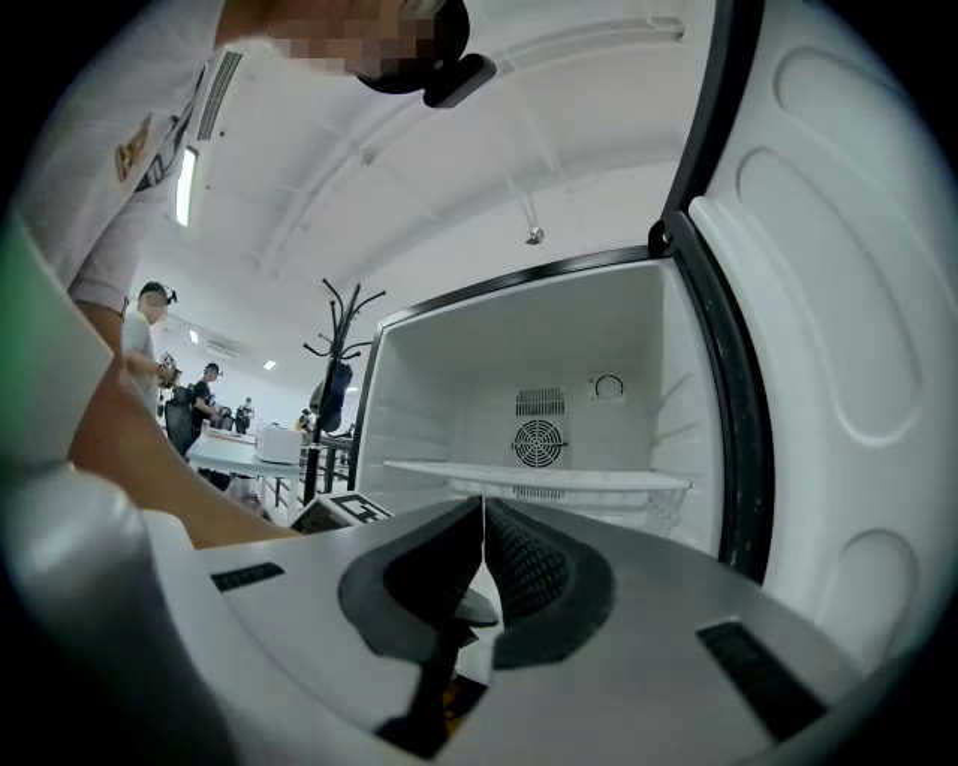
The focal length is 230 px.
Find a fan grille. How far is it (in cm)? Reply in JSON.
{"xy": [539, 443], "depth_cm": 39.1}
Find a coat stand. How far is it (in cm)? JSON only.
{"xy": [342, 337], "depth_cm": 101.2}
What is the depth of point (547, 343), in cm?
33.2
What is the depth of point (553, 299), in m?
0.242
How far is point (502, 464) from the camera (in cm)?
41.0
